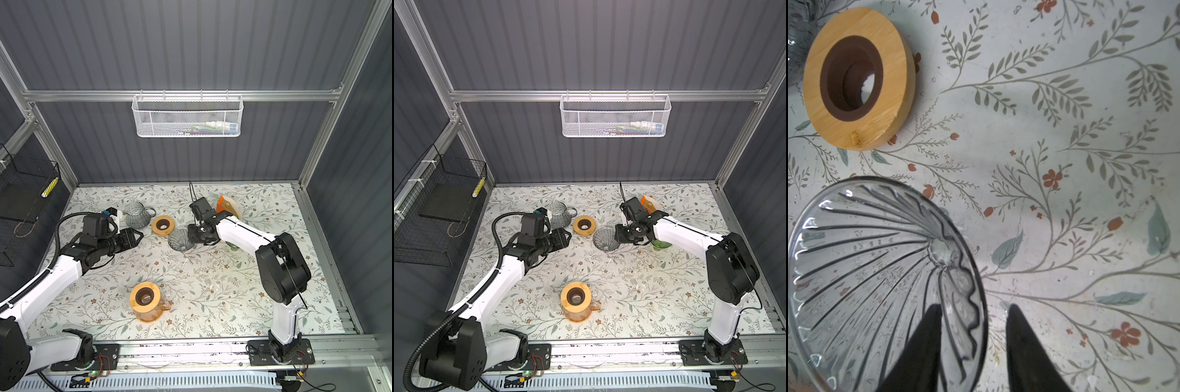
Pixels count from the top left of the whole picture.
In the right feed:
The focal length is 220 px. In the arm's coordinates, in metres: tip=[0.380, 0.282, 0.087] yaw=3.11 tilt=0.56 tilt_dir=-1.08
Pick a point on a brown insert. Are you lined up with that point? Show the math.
Brown insert: pixel (858, 78)
Spot straight below the gripper: (1001, 263)
Gap right in the image ≈ -0.122 m
Gap up in the image ≈ 0.143 m
Image right, in the arm's axes = (cos(yaw), sin(yaw)) = (cos(3.11), sin(3.11)) = (-1.000, 0.032)
Image up, in the arm's axes = (-sin(yaw), cos(yaw)) = (-0.032, -1.000)
Move = gap right × image right + gap up × image up = -0.122 × (-1.000, 0.032) + 0.143 × (-0.032, -1.000) = (0.117, -0.147) m
Goal = tip + move = (0.380, 0.282) + (0.117, -0.147) = (0.497, 0.135) m
Length of the move = √(0.117² + (-0.147)²) = 0.188 m
Lined up (within 0.02 m)? 0.188 ≥ 0.02, so no
